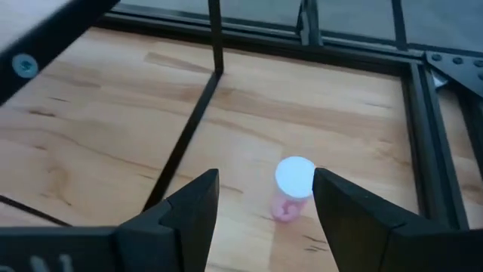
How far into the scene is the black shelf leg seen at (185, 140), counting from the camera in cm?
22.8 centimeters
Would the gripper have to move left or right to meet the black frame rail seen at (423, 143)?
right
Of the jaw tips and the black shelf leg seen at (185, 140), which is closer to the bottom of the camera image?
the jaw tips
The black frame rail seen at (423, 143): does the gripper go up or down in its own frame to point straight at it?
down
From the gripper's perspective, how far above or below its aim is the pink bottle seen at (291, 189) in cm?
down: 2.3 centimeters
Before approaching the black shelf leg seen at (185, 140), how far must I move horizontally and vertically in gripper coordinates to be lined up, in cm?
left: 6.7 centimeters, then down: 2.7 centimeters
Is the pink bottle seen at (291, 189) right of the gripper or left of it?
right
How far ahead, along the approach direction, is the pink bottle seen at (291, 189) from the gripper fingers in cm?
2.7 centimeters
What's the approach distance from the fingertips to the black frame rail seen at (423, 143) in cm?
9.9 centimeters
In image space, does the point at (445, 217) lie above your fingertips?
no
